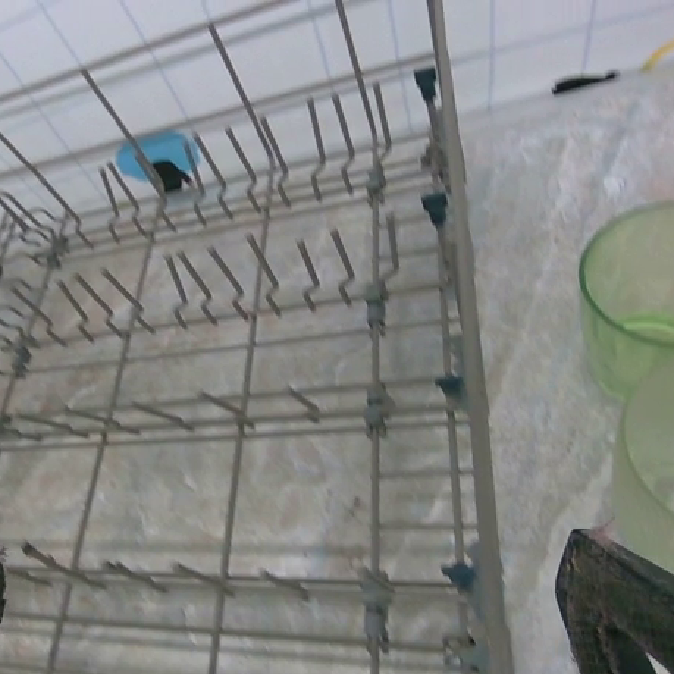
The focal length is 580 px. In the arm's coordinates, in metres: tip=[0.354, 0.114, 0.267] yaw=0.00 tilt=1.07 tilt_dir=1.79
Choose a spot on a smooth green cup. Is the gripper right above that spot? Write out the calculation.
Smooth green cup: at (670, 426)
Where the gripper would land: (457, 671)
Offset right in the image ≈ 0.114 m
Offset up in the image ≈ 0.088 m
Image right, in the arm's axes = (cos(yaw), sin(yaw)) = (cos(0.00), sin(0.00)) = (1.000, 0.000)
Image up, in the arm's axes = (-sin(yaw), cos(yaw)) = (0.000, 1.000)
Move = offset right × image right + offset up × image up = 0.114 × (1.000, 0.000) + 0.088 × (0.000, 1.000) = (0.114, 0.088) m
New position = tip + move = (0.354, 0.114) + (0.114, 0.088) = (0.468, 0.202) m
Distance to move = √(0.114² + 0.088²) = 0.144 m
Lined up (within 0.02 m)? 0.144 ≥ 0.02, so no
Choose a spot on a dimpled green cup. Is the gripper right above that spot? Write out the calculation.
Dimpled green cup: at (654, 272)
Where the gripper would land: (457, 671)
Offset right in the image ≈ 0.143 m
Offset up in the image ≈ 0.189 m
Image right, in the arm's axes = (cos(yaw), sin(yaw)) = (cos(0.00), sin(0.00)) = (1.000, 0.000)
Image up, in the arm's axes = (-sin(yaw), cos(yaw)) = (0.000, 1.000)
Move = offset right × image right + offset up × image up = 0.143 × (1.000, 0.000) + 0.189 × (0.000, 1.000) = (0.143, 0.189) m
New position = tip + move = (0.354, 0.114) + (0.143, 0.189) = (0.497, 0.303) m
Distance to move = √(0.143² + 0.189²) = 0.237 m
Lined up (within 0.02 m)? 0.237 ≥ 0.02, so no
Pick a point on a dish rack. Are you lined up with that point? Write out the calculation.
Dish rack: at (200, 397)
Where the gripper would land: (457, 671)
Offset right in the image ≈ -0.157 m
Offset up in the image ≈ 0.186 m
Image right, in the arm's axes = (cos(yaw), sin(yaw)) = (cos(0.00), sin(0.00)) = (1.000, 0.000)
Image up, in the arm's axes = (-sin(yaw), cos(yaw)) = (0.000, 1.000)
Move = offset right × image right + offset up × image up = -0.157 × (1.000, 0.000) + 0.186 × (0.000, 1.000) = (-0.157, 0.186) m
New position = tip + move = (0.354, 0.114) + (-0.157, 0.186) = (0.197, 0.300) m
Distance to move = √((-0.157)² + 0.186²) = 0.243 m
Lined up (within 0.02 m)? 0.243 ≥ 0.02, so no
